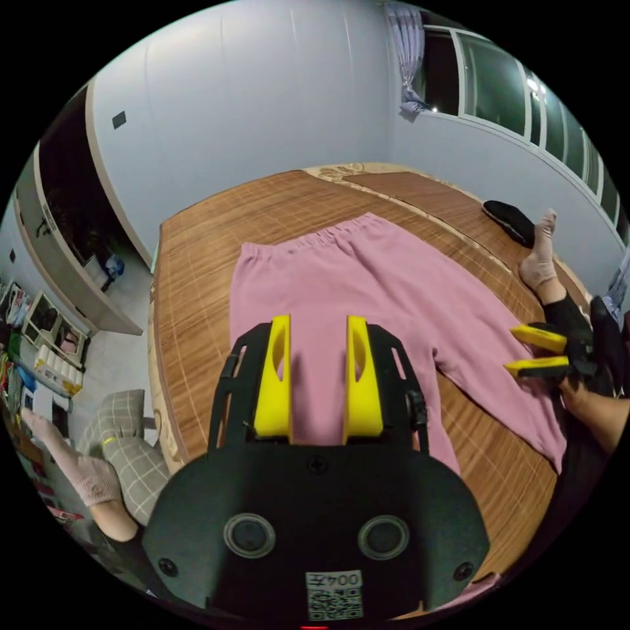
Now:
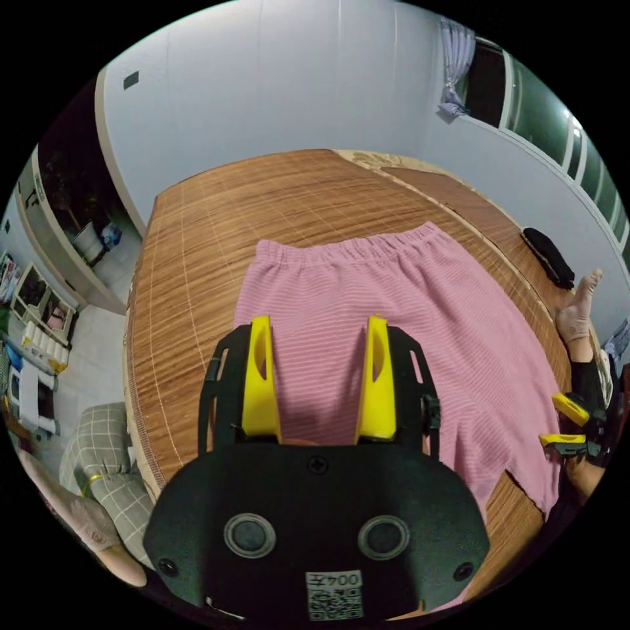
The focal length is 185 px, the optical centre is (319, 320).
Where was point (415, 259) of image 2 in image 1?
[347, 238]
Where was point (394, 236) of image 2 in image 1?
[335, 227]
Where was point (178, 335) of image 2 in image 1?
[191, 306]
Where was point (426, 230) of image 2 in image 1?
[363, 218]
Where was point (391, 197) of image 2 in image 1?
[344, 201]
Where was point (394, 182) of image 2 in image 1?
[351, 188]
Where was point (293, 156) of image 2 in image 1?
[268, 180]
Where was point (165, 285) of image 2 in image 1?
[180, 282]
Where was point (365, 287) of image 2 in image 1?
[309, 262]
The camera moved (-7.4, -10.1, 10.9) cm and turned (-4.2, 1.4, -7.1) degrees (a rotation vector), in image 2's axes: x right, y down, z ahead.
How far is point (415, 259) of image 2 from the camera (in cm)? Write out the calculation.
In image 1: (347, 238)
Lens distortion: too large to triangulate
Depth by eye ≈ 26.3 cm
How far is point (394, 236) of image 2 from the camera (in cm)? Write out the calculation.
In image 1: (335, 227)
Lens distortion: too large to triangulate
Depth by eye ≈ 28.9 cm
